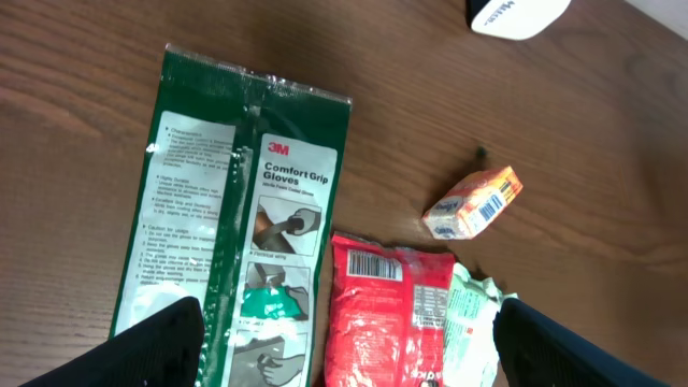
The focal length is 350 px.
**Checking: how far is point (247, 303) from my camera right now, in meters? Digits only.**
0.244

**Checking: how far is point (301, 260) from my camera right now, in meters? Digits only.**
0.262

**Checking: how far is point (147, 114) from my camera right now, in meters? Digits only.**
0.244

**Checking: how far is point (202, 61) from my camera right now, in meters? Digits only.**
0.247

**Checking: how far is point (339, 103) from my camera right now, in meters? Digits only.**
0.286

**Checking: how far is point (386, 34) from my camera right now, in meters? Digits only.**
0.322

